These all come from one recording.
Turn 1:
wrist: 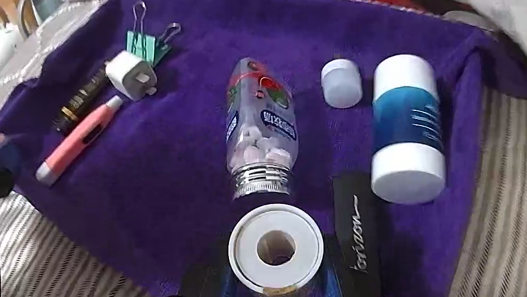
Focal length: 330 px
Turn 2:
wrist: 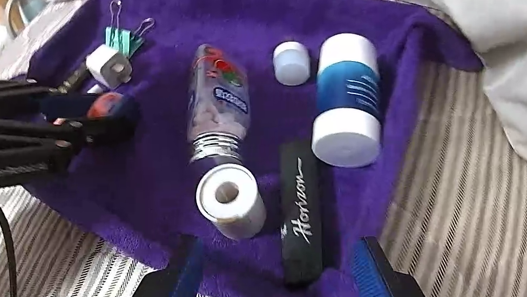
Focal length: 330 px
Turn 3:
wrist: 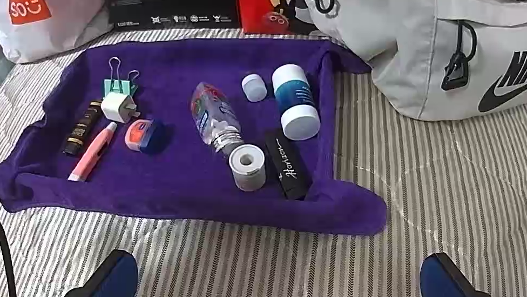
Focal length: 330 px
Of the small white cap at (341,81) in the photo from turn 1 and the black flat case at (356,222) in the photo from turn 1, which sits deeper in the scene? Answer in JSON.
{"estimate": "small white cap"}
